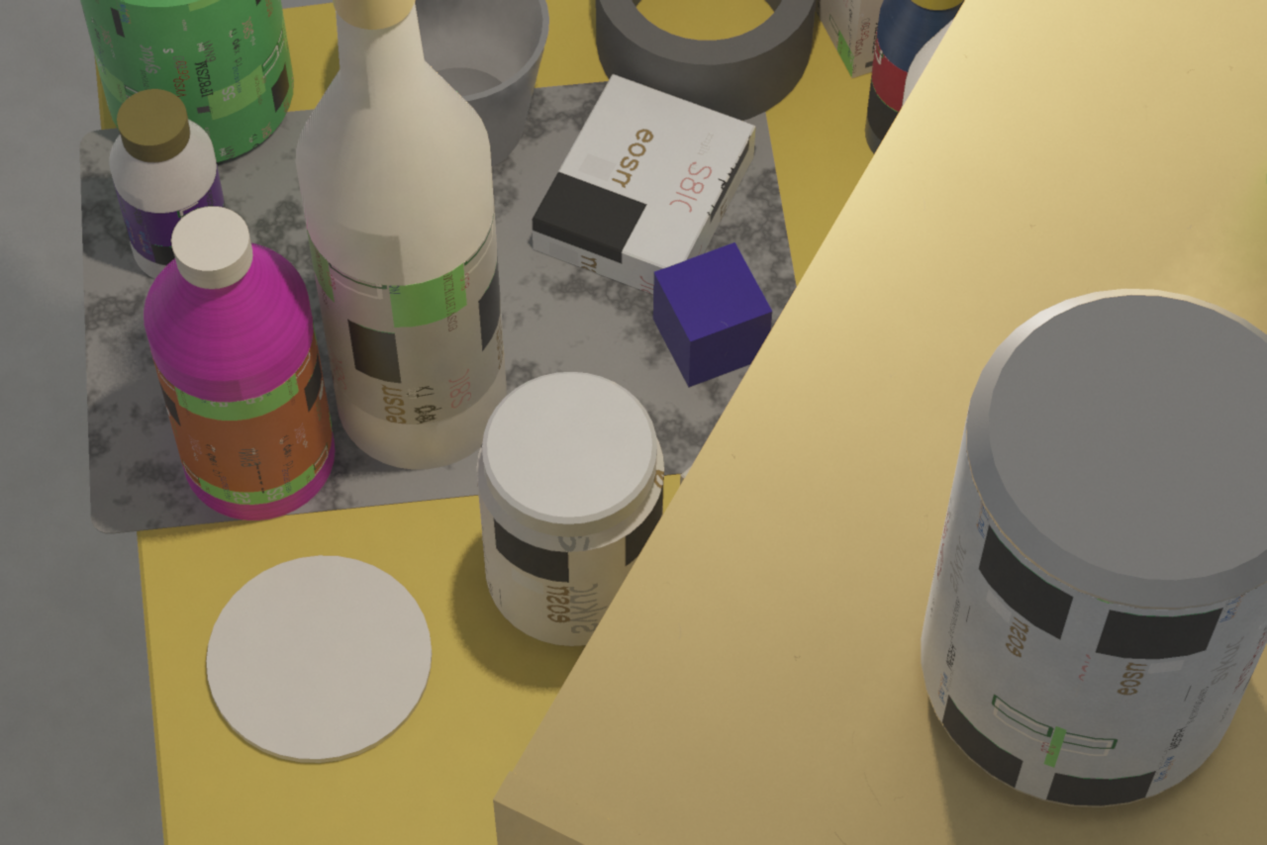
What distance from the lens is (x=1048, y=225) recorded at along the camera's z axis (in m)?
0.73

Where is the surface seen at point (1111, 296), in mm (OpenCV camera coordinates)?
(99, -26, 590)

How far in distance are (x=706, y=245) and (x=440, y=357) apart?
182 millimetres

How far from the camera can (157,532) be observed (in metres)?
1.24

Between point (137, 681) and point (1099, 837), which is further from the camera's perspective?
point (137, 681)

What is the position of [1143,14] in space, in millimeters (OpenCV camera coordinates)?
(136, -109, 764)

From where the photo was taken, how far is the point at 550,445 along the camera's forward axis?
1.14 metres

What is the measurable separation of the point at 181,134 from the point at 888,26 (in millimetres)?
314

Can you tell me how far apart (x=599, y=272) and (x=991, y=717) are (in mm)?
700

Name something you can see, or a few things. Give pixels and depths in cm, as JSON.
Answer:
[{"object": "bottle", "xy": [160, 173], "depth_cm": 124.2}]

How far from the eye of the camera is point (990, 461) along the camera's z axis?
1.871 ft

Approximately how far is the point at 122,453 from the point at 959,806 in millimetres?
686

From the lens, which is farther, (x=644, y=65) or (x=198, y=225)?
(x=644, y=65)

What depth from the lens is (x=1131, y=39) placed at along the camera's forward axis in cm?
76.0

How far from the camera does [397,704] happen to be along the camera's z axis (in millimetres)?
1200

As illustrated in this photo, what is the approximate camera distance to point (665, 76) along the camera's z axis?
1.32 m

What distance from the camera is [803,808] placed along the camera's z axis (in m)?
0.65
